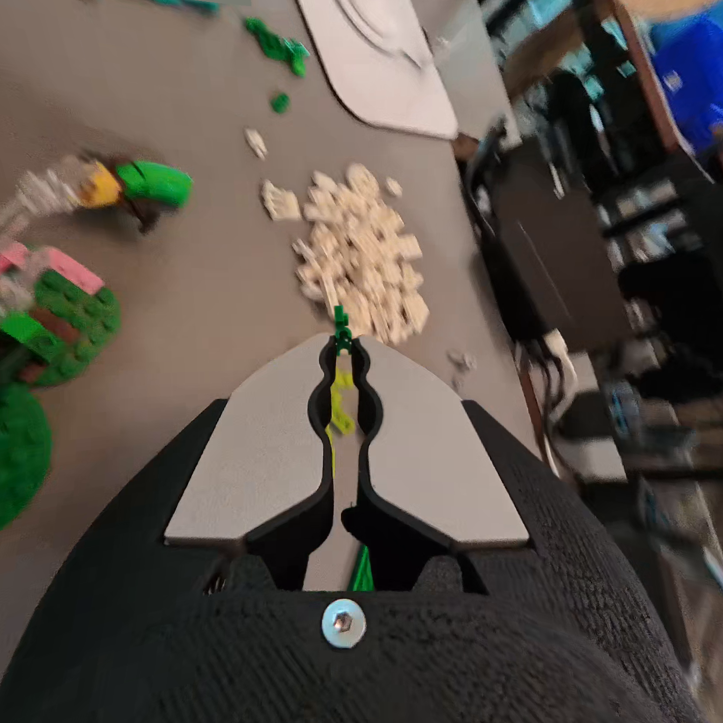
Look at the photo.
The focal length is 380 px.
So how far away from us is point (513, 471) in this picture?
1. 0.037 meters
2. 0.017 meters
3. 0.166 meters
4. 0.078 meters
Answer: 4
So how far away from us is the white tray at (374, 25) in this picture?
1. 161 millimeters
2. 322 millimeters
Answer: 2
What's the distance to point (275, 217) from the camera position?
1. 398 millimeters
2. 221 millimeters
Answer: 2
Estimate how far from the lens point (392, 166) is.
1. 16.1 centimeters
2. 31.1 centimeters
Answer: 2
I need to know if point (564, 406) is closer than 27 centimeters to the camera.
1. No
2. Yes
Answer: 1
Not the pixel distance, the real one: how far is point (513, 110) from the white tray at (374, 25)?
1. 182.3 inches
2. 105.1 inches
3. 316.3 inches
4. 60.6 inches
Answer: 2
